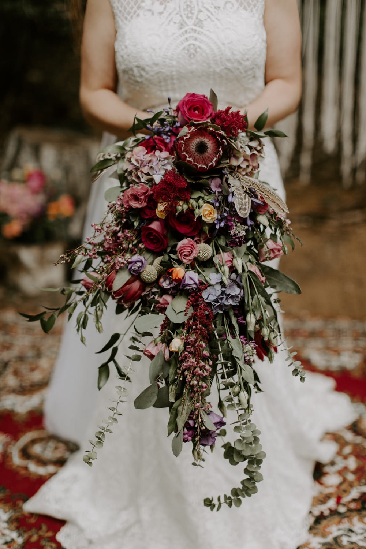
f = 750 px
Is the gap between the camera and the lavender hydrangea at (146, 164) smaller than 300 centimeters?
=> Yep
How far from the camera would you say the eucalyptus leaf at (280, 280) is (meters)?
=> Close to 1.418 meters.
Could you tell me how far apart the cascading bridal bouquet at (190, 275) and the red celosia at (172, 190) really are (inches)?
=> About 5.9 inches, straight-line.
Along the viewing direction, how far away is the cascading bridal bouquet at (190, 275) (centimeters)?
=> Maybe 128.4 centimeters.
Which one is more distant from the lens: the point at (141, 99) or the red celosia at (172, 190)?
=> That would be the point at (141, 99).
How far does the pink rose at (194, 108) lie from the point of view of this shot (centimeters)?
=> Close to 135.0 centimeters.
